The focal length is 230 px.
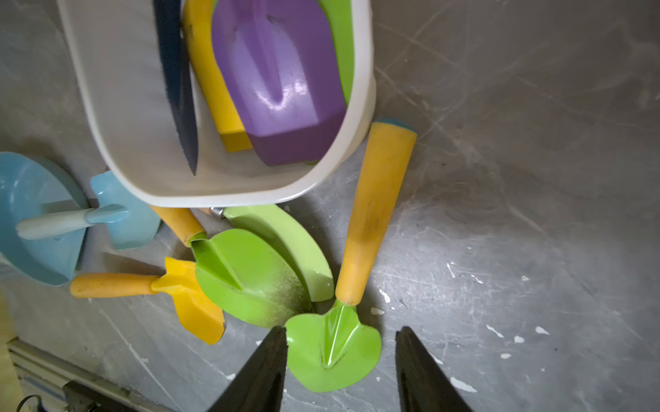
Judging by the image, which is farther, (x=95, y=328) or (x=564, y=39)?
(x=95, y=328)

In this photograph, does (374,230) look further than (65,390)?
No

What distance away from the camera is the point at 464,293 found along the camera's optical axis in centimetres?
14.7

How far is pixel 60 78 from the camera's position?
24.2 cm

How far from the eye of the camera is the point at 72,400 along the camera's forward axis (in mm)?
353

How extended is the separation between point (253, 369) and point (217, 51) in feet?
0.465

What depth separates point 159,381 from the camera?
28.8cm

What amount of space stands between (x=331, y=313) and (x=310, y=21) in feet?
0.504

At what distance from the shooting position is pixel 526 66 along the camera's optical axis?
0.115m

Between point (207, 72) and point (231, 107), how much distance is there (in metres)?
0.022

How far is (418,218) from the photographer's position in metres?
0.147

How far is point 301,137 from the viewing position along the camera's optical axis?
141mm

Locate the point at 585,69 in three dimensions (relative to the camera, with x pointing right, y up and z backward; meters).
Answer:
(0.117, 0.061, -0.109)

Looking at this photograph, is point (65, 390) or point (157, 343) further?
point (65, 390)

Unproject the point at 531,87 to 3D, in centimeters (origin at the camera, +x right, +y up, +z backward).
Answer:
(9.8, 5.6, -11.6)

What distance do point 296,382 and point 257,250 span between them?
0.417 feet

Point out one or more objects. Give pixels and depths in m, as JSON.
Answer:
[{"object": "leaf-bladed green shovel", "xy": [371, 213], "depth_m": 0.129}, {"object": "yellow shovel", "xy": [186, 295], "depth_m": 0.230}]

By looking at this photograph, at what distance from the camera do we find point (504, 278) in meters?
0.137
